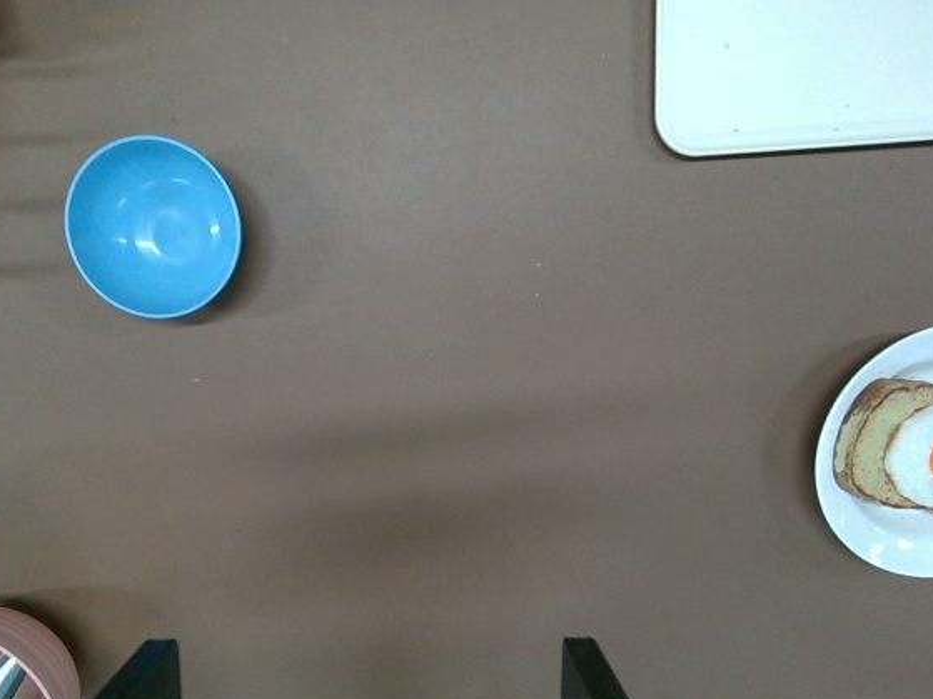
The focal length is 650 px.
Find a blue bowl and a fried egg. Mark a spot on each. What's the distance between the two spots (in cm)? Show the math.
Blue bowl: at (151, 212), depth ≈ 52.5 cm
Fried egg: at (915, 451), depth ≈ 53.2 cm
Offset across the image ≈ 66.1 cm
Depth offset = 53.2 − 52.5 = 0.7 cm
Distance = √(offset across the image² + depth offset²) = √(66.1² + 0.7²) = 66.1 cm
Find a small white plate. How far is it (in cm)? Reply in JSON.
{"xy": [900, 541], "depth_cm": 56.3}
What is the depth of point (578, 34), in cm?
50.3
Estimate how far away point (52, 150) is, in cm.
52.9
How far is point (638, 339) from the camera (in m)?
0.552
